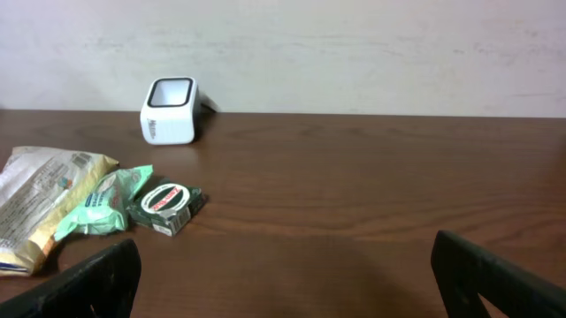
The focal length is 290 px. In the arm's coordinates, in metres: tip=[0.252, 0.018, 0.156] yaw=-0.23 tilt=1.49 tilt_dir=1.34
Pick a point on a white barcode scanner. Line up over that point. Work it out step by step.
White barcode scanner: at (170, 115)
Where the gripper would land: below the image
Error right in the image ≈ -0.185 m
Error up in the image ≈ 0.377 m
Image right, in the arm's axes = (cos(yaw), sin(yaw)) = (cos(-0.23), sin(-0.23)) = (0.974, -0.228)
Image up, in the arm's axes = (-sin(yaw), cos(yaw)) = (0.228, 0.974)
Move = error right × image right + error up × image up = -0.185 × (0.974, -0.228) + 0.377 × (0.228, 0.974) = (-0.094, 0.409) m
Target = tip + move = (0.252, 0.018) + (-0.094, 0.409) = (0.158, 0.427) m
Length of the move = √((-0.094)² + 0.409²) = 0.420 m
Lined up to begin with (within 0.02 m)? 0.420 ≥ 0.02, so no
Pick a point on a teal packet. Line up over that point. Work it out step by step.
Teal packet: at (97, 217)
Where the gripper would land: below the image
Error right in the image ≈ -0.198 m
Error up in the image ≈ 0.167 m
Image right, in the arm's axes = (cos(yaw), sin(yaw)) = (cos(-0.23), sin(-0.23)) = (0.974, -0.228)
Image up, in the arm's axes = (-sin(yaw), cos(yaw)) = (0.228, 0.974)
Move = error right × image right + error up × image up = -0.198 × (0.974, -0.228) + 0.167 × (0.228, 0.974) = (-0.155, 0.208) m
Target = tip + move = (0.252, 0.018) + (-0.155, 0.208) = (0.097, 0.226) m
Length of the move = √((-0.155)² + 0.208²) = 0.259 m
Lined up to begin with (within 0.02 m)? 0.259 ≥ 0.02, so no
